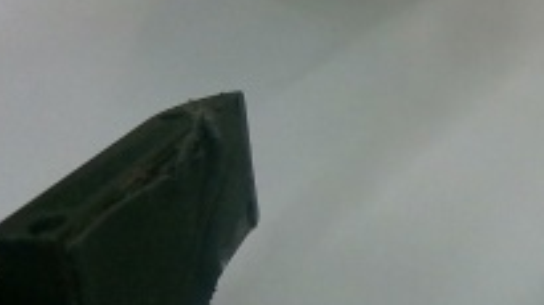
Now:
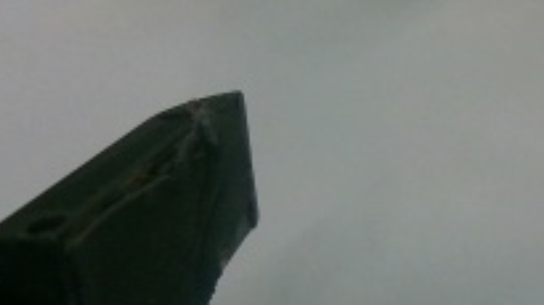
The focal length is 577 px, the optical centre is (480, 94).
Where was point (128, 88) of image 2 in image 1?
[36, 122]
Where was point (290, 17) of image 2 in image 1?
[222, 31]
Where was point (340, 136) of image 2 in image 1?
[276, 178]
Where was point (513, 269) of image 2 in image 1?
out of view
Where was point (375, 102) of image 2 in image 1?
[315, 135]
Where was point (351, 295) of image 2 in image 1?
out of view
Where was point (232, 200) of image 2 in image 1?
on the gripper
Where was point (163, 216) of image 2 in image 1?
on the gripper
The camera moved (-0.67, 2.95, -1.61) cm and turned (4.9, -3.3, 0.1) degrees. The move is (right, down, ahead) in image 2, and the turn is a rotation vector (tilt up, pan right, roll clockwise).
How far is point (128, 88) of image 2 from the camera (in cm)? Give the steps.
Same point in image 1: (36, 122)
Lens distortion: too large to triangulate
Estimated depth ≈ 22.0 cm
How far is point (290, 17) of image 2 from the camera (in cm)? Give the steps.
Same point in image 1: (222, 31)
Lens distortion: small
Corrected for the turn = (222, 31) rotated by (-4.9, 3.3, -0.1) degrees = (262, 82)
Shift in y = 82 − 17 = 65 px
Pixels from centre = 82 − 94 = -12 px
Depth = (focal length × move down − pixels from centre × move ahead) / shift = (577 × 2.95 − (-12) × (-1.61)) / 65 = (1702.15 − 19.32) / 65 = 1682.83 / 65 = 25.9 cm
